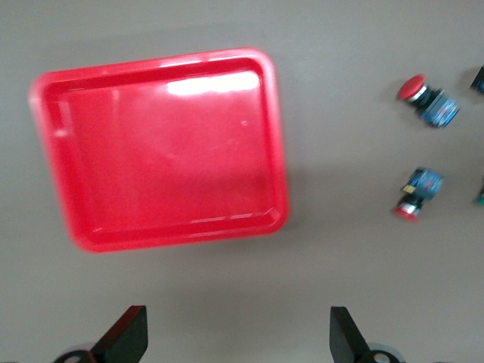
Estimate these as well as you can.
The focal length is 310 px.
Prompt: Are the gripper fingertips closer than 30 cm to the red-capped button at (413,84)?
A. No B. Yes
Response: A. No

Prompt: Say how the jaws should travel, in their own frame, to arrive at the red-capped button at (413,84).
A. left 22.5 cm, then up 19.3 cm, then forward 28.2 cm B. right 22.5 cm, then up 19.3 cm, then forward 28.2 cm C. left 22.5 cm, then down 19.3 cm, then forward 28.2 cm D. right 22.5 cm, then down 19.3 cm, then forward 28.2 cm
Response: B. right 22.5 cm, then up 19.3 cm, then forward 28.2 cm

